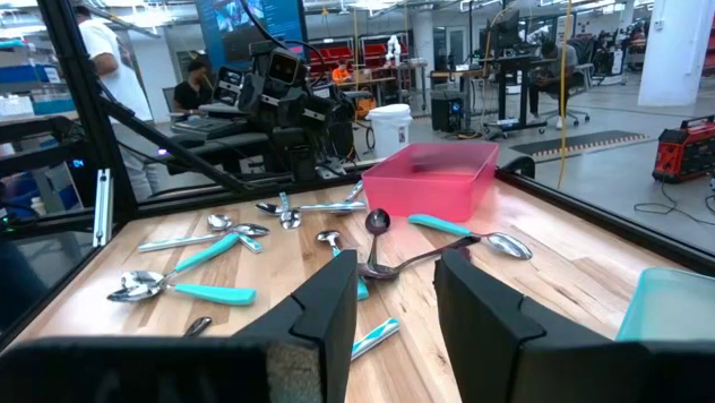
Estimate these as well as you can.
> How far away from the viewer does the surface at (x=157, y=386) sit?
1.4 inches
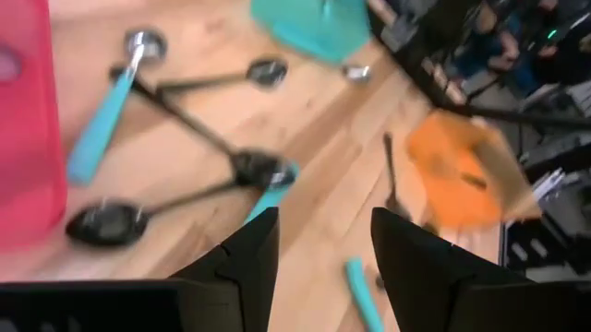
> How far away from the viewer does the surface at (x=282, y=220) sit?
12.3 inches
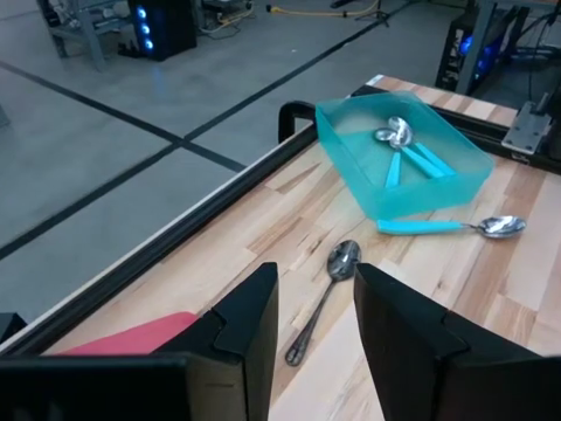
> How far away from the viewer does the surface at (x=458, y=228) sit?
19.8 inches
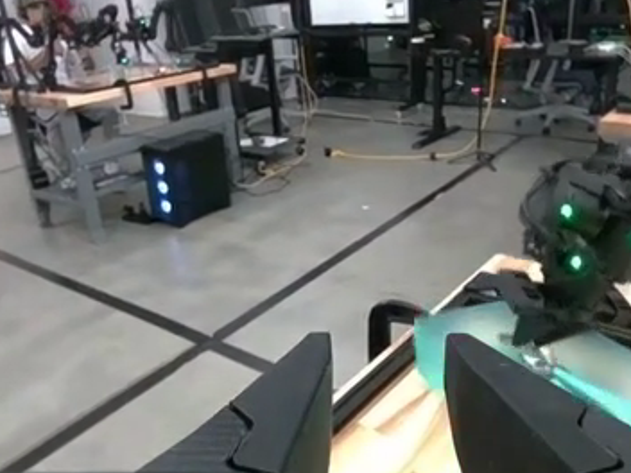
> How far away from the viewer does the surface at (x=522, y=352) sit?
25.0 inches
